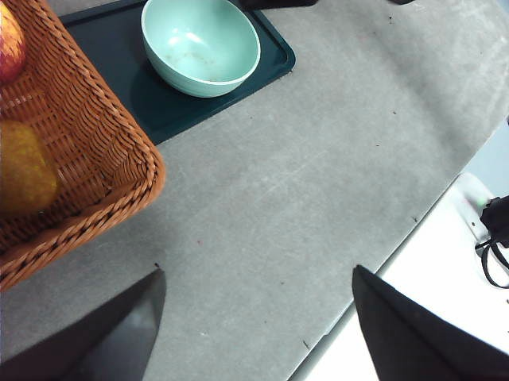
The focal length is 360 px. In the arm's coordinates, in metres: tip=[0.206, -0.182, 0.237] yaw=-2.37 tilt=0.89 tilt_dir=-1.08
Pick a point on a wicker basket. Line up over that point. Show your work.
Wicker basket: at (110, 164)
Going straight down, the gripper lands at: (177, 339)
Gap right in the image ~ -0.077 m
Gap up in the image ~ 0.135 m
Image right, in the arm's axes = (cos(yaw), sin(yaw)) = (cos(-2.37), sin(-2.37)) = (-0.717, -0.697)
Image up, in the arm's axes = (-sin(yaw), cos(yaw)) = (0.697, -0.717)
Move = gap right * image right + gap up * image up = -0.077 * (-0.717, -0.697) + 0.135 * (0.697, -0.717) = (0.149, -0.043) m
Goal = tip + move = (0.206, -0.182) + (0.149, -0.043) = (0.355, -0.225) m
Distance to move = sqrt(0.149**2 + (-0.043)**2) = 0.155 m
Lined up before the move (within 0.02 m)? 0.155 >= 0.02, so no
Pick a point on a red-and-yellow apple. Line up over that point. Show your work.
Red-and-yellow apple: at (13, 53)
Going straight down, the gripper lands at: (177, 339)
Gap right in the image ~ -0.155 m
Gap up in the image ~ 0.189 m
Image right, in the arm's axes = (cos(yaw), sin(yaw)) = (cos(-2.37), sin(-2.37)) = (-0.717, -0.697)
Image up, in the arm's axes = (-sin(yaw), cos(yaw)) = (0.697, -0.717)
Move = gap right * image right + gap up * image up = -0.155 * (-0.717, -0.697) + 0.189 * (0.697, -0.717) = (0.243, -0.027) m
Goal = tip + move = (0.206, -0.182) + (0.243, -0.027) = (0.449, -0.209) m
Distance to move = sqrt(0.243**2 + (-0.027)**2) = 0.244 m
Lined up before the move (within 0.02 m)? 0.244 >= 0.02, so no
